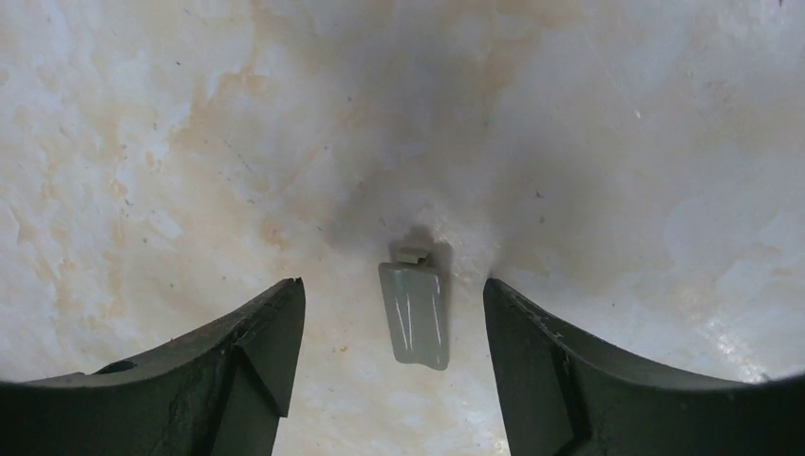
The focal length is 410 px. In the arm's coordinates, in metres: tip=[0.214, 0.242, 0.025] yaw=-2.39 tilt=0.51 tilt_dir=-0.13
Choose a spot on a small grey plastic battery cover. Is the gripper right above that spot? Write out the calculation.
Small grey plastic battery cover: at (415, 318)
Going straight down, the gripper lands at: (396, 279)
Offset right in the picture ≈ 0.007 m
Offset up in the picture ≈ -0.017 m
Picture right, in the arm's axes = (cos(yaw), sin(yaw)) = (cos(-2.39), sin(-2.39)) = (-0.731, -0.683)
Picture up, in the arm's axes = (-sin(yaw), cos(yaw)) = (0.683, -0.731)
Move = offset right * picture right + offset up * picture up = 0.007 * (-0.731, -0.683) + (-0.017) * (0.683, -0.731) = (-0.017, 0.008) m
New position = tip + move = (0.214, 0.242) + (-0.017, 0.008) = (0.197, 0.250) m
Length of the move = sqrt((-0.017)^2 + 0.008^2) = 0.019 m
Lined up (within 0.02 m)? 0.019 < 0.02, so yes
